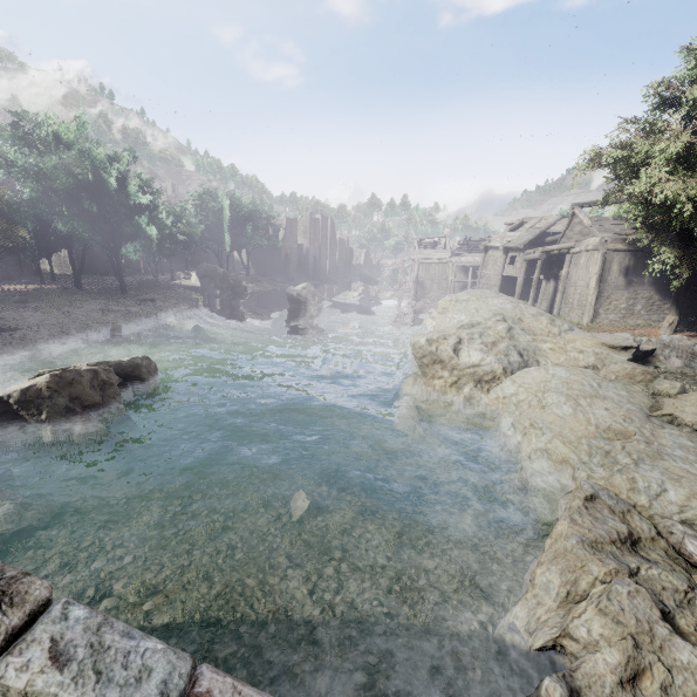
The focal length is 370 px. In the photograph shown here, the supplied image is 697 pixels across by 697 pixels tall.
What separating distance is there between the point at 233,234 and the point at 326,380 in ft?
120

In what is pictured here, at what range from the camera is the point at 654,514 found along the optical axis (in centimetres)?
648

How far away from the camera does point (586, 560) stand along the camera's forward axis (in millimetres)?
5216

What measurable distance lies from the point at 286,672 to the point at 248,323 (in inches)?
1123

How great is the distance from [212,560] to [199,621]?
127cm

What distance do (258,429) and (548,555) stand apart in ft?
31.5

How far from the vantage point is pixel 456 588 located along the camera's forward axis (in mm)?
6527

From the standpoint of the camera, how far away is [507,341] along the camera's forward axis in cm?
1531

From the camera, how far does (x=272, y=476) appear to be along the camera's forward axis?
9858mm

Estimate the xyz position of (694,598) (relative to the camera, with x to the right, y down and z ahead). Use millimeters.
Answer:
(4689, 3389, 5069)

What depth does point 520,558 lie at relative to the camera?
7149mm

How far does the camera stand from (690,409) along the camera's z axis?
372 inches

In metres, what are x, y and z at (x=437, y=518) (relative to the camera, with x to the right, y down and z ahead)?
(2.12, 4.05, 8.89)

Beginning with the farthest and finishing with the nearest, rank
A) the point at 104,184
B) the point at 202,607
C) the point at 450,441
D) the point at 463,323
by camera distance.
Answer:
1. the point at 104,184
2. the point at 463,323
3. the point at 450,441
4. the point at 202,607

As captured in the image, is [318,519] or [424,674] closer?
[424,674]

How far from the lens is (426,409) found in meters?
13.6

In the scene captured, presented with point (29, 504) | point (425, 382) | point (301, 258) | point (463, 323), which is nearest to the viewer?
point (29, 504)

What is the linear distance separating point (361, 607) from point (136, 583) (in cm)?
390

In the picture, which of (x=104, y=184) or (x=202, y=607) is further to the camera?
(x=104, y=184)

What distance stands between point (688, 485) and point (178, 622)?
29.4 ft

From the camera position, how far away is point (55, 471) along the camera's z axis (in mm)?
9833

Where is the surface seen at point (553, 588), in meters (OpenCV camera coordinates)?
(2.84, 3.33, 5.17)

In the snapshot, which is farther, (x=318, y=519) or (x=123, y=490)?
(x=123, y=490)
